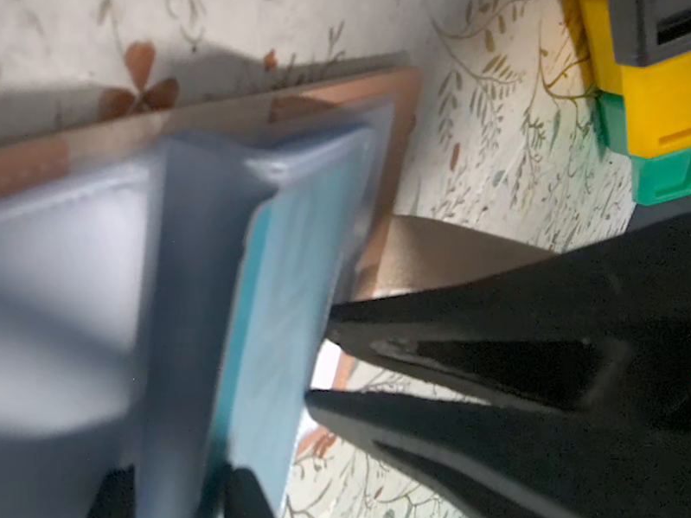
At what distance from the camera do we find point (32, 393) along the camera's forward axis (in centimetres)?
7.4

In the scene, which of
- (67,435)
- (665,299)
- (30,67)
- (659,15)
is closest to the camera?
(30,67)

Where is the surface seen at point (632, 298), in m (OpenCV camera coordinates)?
(0.047, 0.005, 0.124)

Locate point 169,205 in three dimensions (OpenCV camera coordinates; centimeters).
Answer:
(-2.6, -0.7, 8.4)

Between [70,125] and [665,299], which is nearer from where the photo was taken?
[70,125]

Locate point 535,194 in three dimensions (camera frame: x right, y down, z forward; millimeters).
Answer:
(87, -32, 323)

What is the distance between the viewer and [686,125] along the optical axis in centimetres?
30.5

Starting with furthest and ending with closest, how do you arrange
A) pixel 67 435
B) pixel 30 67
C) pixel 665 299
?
1. pixel 665 299
2. pixel 67 435
3. pixel 30 67

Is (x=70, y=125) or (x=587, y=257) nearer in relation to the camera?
(x=70, y=125)

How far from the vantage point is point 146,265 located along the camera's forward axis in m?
0.086

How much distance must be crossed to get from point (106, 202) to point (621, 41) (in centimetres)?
18.4

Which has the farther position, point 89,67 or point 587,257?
point 587,257

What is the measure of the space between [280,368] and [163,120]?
5.1 centimetres

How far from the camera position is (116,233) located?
0.078 metres

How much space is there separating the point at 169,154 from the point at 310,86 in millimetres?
41

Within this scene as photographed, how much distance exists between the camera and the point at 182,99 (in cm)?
8.6

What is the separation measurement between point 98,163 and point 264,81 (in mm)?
39

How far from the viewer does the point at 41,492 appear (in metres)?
0.082

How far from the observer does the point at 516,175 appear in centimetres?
27.8

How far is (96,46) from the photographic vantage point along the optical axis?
0.222 feet

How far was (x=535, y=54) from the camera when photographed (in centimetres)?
23.6

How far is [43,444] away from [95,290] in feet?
0.072

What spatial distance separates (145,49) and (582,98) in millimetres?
295
